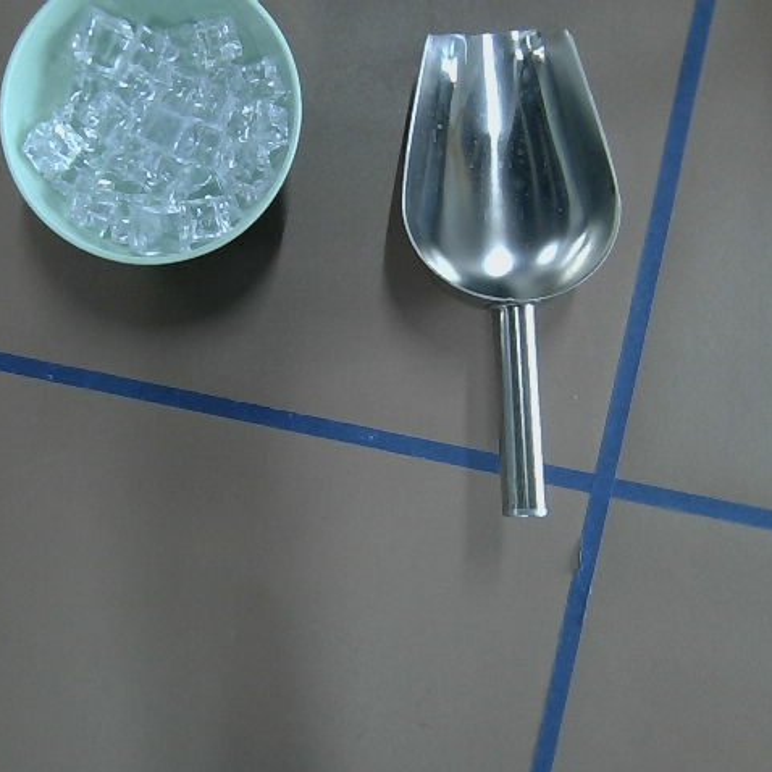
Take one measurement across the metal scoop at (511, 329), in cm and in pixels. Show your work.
Physical size ≈ 23.6 cm
Opposite edges: (511, 33), (511, 514)
Size in the image = 514 − 33 = 481 px
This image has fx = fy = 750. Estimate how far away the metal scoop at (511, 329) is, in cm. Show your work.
Depth = focal length × physical size ÷ size in the image = 750 × 23.6 ÷ 481 = 36.8 cm
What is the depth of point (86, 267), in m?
0.39
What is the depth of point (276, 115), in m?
0.34
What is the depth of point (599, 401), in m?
0.38
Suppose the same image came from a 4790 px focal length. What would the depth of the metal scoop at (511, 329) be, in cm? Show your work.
Depth = focal length × physical size ÷ size in the image = 4790 × 23.6 ÷ 481 = 235.0 cm
